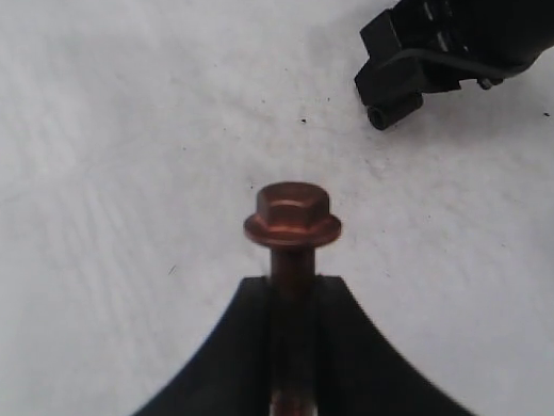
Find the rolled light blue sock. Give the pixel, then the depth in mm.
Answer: This photo doesn't show any rolled light blue sock.
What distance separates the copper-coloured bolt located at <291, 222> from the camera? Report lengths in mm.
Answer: 98 mm
